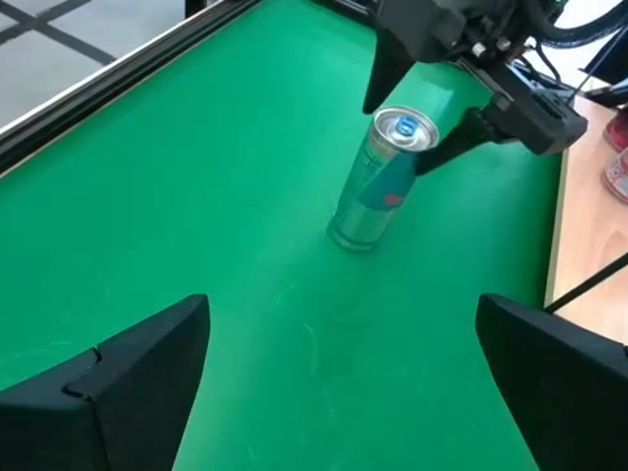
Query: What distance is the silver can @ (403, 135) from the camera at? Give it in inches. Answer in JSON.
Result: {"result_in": 12.3}
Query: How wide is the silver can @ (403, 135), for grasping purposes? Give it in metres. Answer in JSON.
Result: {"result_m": 0.050}
